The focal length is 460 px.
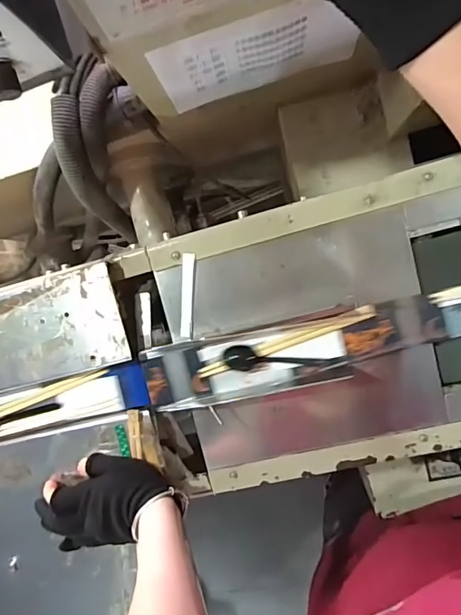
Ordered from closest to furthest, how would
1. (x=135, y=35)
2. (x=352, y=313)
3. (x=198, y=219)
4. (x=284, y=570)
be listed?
1. (x=135, y=35)
2. (x=352, y=313)
3. (x=198, y=219)
4. (x=284, y=570)

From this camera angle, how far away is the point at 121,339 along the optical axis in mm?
498

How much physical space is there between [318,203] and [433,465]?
414 millimetres

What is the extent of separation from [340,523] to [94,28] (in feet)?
2.85

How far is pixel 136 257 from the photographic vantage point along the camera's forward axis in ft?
1.67

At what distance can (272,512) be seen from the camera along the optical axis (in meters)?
1.50

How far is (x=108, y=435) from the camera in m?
0.51

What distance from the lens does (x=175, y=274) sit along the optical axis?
1.662 feet

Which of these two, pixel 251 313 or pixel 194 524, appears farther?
pixel 194 524

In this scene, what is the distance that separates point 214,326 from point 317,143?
310 millimetres

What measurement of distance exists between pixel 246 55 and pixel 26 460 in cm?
50.6

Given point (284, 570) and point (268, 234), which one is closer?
point (268, 234)

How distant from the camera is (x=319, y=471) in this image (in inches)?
19.95

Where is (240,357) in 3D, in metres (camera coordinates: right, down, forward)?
(0.011, 0.055, 0.503)

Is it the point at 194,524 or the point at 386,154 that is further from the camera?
the point at 194,524

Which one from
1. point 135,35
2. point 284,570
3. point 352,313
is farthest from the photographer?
point 284,570

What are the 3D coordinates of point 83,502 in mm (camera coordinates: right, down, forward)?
(-158, 211, 483)

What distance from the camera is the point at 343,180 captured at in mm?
631

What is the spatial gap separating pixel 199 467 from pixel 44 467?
182 millimetres

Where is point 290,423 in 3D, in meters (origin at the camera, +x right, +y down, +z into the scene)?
(0.096, 0.185, 0.730)

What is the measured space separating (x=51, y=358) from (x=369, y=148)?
498 mm

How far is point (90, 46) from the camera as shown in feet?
1.27

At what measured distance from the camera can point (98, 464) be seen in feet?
1.63
